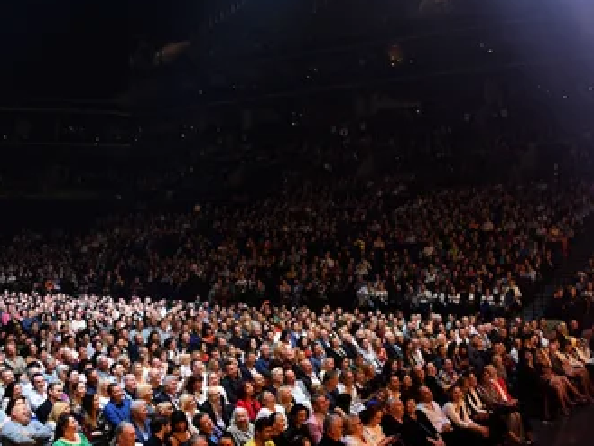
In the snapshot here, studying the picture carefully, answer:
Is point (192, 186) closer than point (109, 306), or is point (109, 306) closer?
point (109, 306)

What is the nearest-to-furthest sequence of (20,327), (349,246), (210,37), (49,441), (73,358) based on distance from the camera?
(49,441), (73,358), (20,327), (349,246), (210,37)

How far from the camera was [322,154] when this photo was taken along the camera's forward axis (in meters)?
29.6

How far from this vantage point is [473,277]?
15954 millimetres

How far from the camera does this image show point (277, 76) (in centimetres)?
3263

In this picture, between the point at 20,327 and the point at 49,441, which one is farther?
the point at 20,327

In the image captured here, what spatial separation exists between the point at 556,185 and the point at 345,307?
7676mm

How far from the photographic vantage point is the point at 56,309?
15529 millimetres

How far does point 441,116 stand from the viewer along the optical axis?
28803 millimetres

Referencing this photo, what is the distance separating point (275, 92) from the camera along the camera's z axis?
32458 mm

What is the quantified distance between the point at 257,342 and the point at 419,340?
2506 millimetres

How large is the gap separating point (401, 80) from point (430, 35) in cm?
208

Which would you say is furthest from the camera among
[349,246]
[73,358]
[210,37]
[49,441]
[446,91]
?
[210,37]

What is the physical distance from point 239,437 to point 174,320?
692 cm

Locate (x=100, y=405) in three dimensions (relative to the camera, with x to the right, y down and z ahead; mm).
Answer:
(-1825, 1706, 7234)

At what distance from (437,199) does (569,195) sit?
13.1 feet

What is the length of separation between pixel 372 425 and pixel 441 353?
4.18 m

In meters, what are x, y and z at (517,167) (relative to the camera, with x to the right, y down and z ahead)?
(6.91, -1.76, 23.37)

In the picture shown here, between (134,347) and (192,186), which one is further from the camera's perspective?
(192,186)

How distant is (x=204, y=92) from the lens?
34.6 meters

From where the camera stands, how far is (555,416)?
951cm

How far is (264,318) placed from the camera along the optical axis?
46.4 ft

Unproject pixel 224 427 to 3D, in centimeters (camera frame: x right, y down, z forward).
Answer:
(-68, 195, 729)
